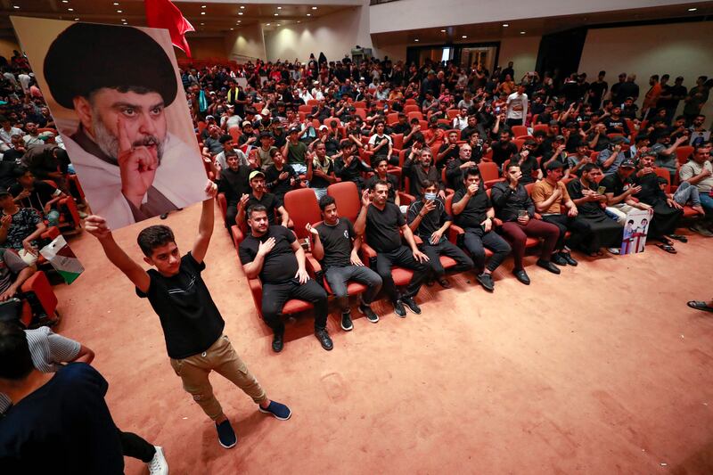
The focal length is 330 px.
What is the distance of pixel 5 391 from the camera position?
1.14 metres

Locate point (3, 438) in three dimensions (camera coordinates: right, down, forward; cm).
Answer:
(-99, 56, 93)

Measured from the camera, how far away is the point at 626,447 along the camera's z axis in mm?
2193

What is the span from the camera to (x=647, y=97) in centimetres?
846

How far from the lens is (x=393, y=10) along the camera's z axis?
39.6 feet

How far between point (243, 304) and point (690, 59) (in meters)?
12.1

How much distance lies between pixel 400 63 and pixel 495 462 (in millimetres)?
13498

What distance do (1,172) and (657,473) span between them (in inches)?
299

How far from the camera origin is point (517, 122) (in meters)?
7.65

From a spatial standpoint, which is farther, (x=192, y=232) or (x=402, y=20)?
(x=402, y=20)

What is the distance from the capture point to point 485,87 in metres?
10.7

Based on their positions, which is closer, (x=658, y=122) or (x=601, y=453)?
(x=601, y=453)

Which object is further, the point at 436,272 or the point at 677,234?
the point at 677,234

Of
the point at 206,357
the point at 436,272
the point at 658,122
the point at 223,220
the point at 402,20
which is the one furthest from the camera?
the point at 402,20

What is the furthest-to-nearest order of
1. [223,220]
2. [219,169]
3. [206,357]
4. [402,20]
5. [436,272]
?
[402,20] > [223,220] > [219,169] > [436,272] > [206,357]

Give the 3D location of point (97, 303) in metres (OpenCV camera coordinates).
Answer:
(-2.85, 0.73, 3.66)

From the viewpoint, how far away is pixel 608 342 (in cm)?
301

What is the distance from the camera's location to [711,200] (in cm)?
468

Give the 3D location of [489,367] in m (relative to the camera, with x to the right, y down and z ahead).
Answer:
(1.11, 1.08, 2.77)

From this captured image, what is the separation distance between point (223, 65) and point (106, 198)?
68.2 ft

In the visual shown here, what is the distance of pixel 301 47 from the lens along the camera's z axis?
1825 centimetres

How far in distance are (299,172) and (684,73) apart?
417 inches

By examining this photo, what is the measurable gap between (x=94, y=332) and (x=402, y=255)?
123 inches
